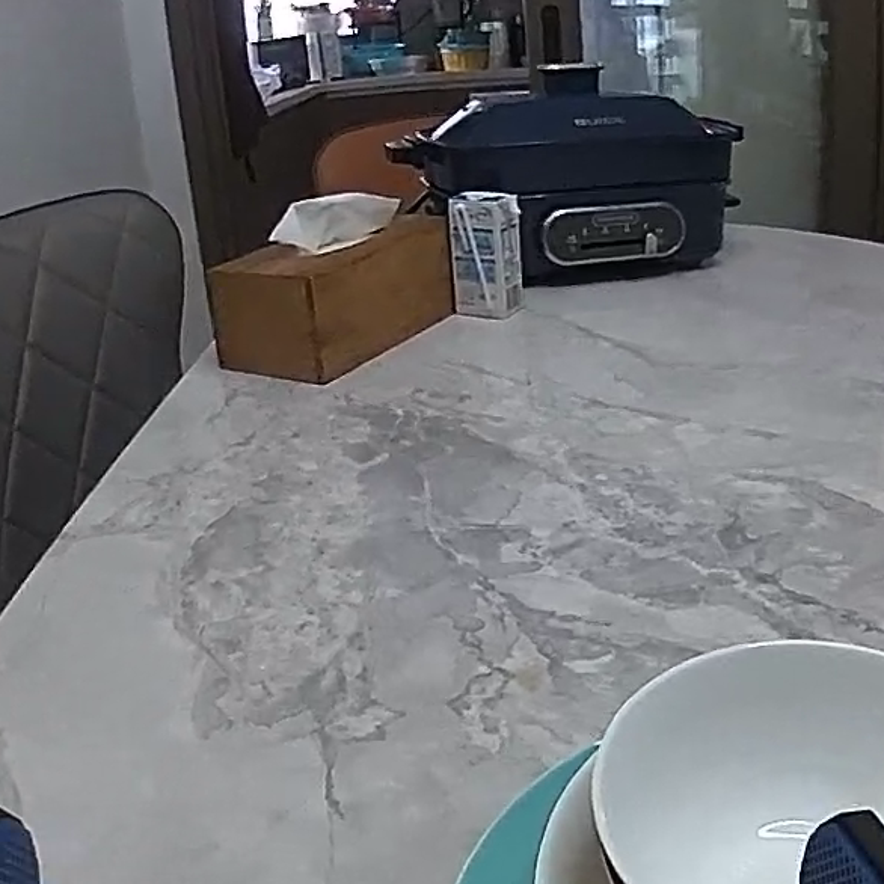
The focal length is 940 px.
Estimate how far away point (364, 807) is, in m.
0.350
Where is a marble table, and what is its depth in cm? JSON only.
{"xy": [596, 522], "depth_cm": 51.1}
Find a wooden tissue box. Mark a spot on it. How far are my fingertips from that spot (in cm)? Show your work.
Where the fingertips would meet: pixel (413, 803), depth ≈ 13.1 cm
Wooden tissue box: pixel (331, 288), depth ≈ 71.0 cm
Ahead = object depth - fingertip depth = 71.0 - 13.1 = 57.9 cm
Right of the fingertips ≈ -6.5 cm
Down from the fingertips ≈ -24.7 cm
Distance = √(ahead² + right² + down²) = √(57.9² + (-6.5)² + (-24.7)²) = 63.3 cm
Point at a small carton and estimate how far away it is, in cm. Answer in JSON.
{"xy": [488, 255], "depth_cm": 80.0}
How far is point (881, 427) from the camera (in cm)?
58.6
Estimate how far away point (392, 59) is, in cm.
388.5
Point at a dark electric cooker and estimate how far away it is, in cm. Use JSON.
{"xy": [575, 192], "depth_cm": 84.9}
